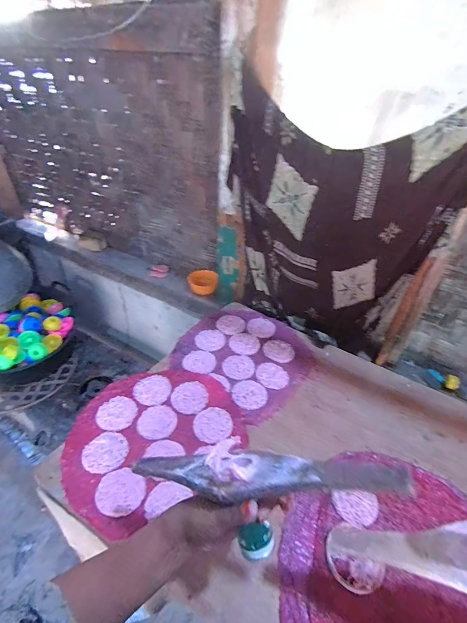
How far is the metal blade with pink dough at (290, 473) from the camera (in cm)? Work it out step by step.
Opposite edges: (164, 478), (407, 467)
Physical size ≈ 22.2 cm
Size in the image = √((407 − 164)² + (478 − 467)²) = 243 px
Focal length ≈ 330 px
Depth = focal length × physical size / size in the image = 330 × 22.2 / 243 = 30.1 cm
